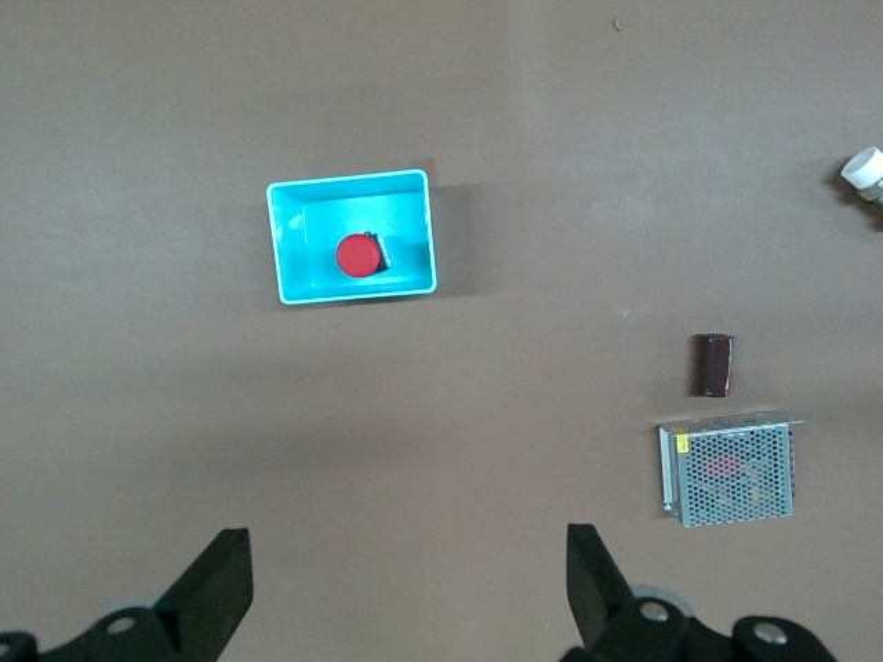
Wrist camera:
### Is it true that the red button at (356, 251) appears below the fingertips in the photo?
No.

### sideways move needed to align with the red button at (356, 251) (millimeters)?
About 69 millimeters to the left.

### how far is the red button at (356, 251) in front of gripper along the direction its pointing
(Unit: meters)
The red button at (356, 251) is 0.319 meters ahead.

